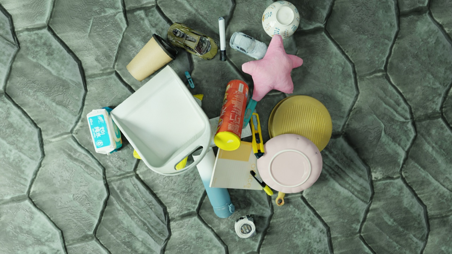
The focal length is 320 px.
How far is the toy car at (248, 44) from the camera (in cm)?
97.9
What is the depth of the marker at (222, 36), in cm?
98.0
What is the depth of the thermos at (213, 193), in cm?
97.7
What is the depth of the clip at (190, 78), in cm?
98.2
